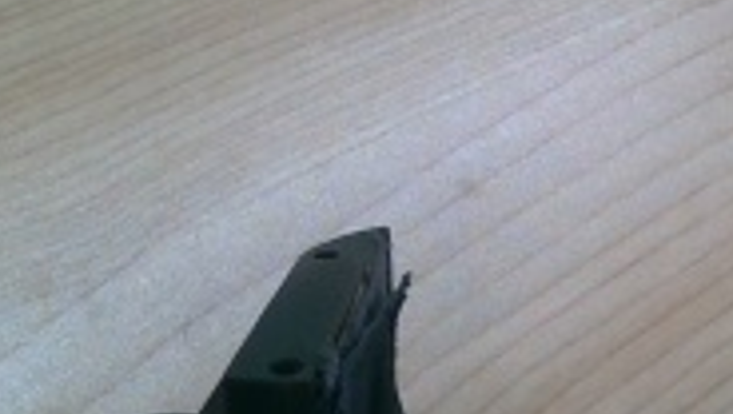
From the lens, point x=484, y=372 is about 5.7 in away.
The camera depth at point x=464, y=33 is 6.5 in.
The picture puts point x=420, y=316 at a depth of 5.7 in.
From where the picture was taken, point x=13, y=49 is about 5.9 in away.
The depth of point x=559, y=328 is 5.8 in.
